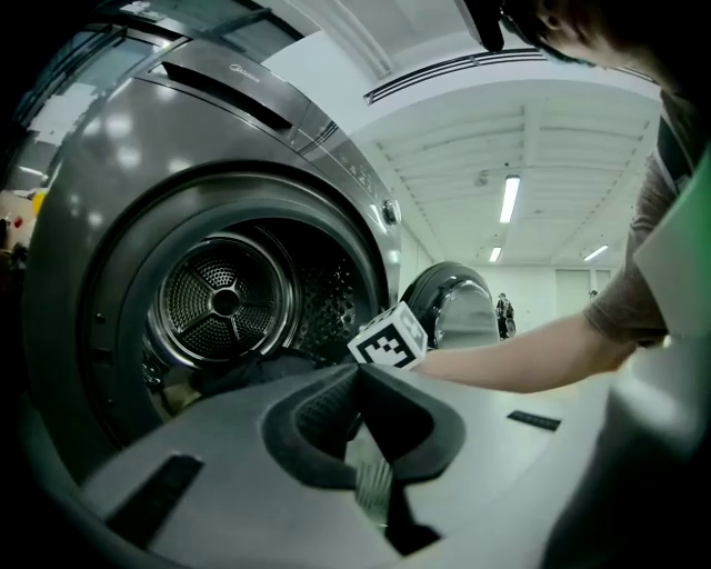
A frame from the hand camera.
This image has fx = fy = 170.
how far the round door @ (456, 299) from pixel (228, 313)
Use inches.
About 28.2 inches apart.

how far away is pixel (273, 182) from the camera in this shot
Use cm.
It's roughly 16.8 centimeters from the lens.

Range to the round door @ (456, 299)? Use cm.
The depth is 40.1 centimeters.

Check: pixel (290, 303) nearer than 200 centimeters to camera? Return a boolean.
True

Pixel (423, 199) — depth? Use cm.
It's 284.3 centimeters away.

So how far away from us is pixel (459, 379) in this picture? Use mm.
It's about 160 millimeters away.

